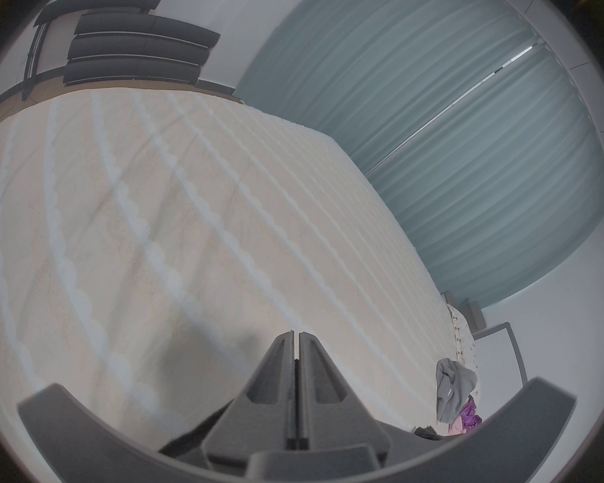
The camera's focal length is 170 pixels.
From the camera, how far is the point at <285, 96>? 1.300 meters
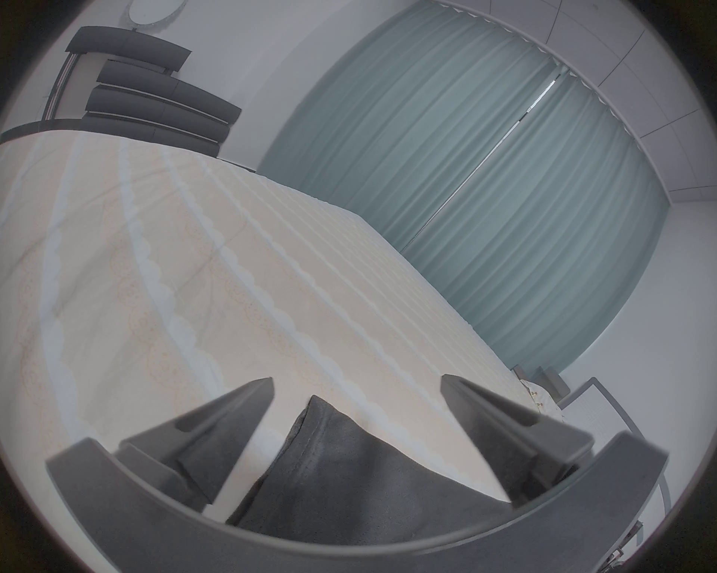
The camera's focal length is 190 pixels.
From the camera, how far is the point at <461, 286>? 1.247 meters
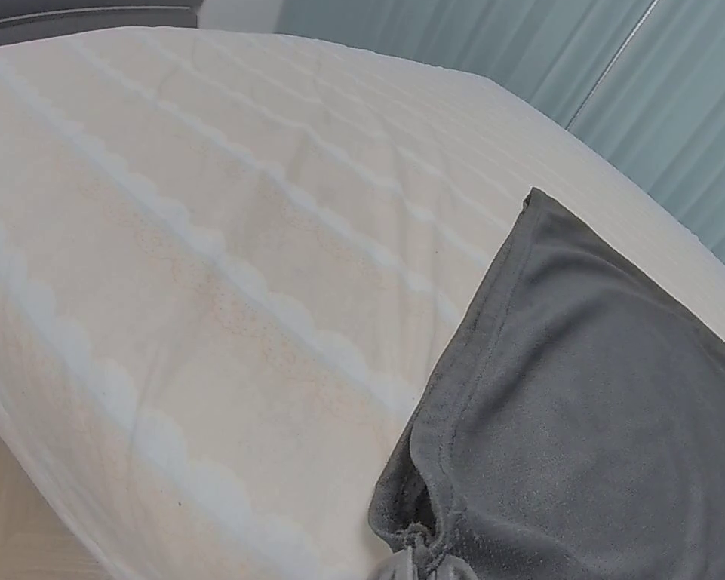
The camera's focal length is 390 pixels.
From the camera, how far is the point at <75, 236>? 0.168 meters
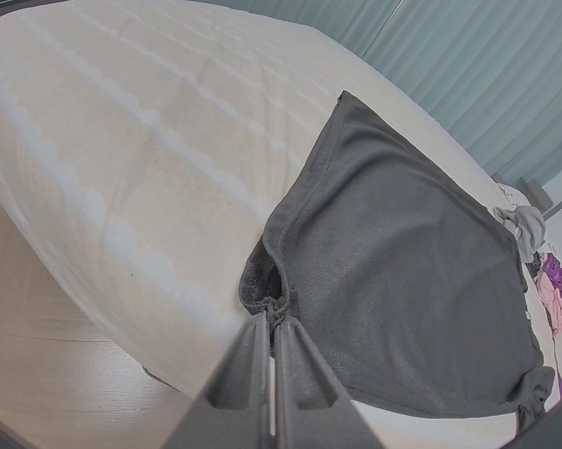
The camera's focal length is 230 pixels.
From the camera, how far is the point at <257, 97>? 0.238 meters
